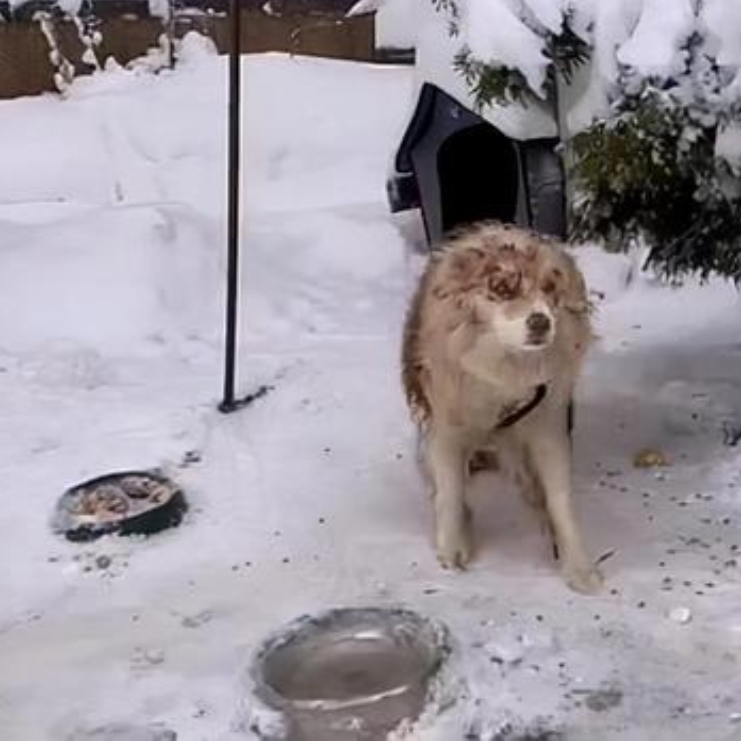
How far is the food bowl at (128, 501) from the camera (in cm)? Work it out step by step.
Edge pixels: (53, 511), (186, 497)
Real size ~ 33.3 cm
Size in pixels = sqrt((186 - 53)**2 + (511 - 497)**2) = 134 px
Focal length ~ 1540 px
Depth = focal length * real size / size in pixels = 1540 * 33.3 / 134 = 382.7 cm
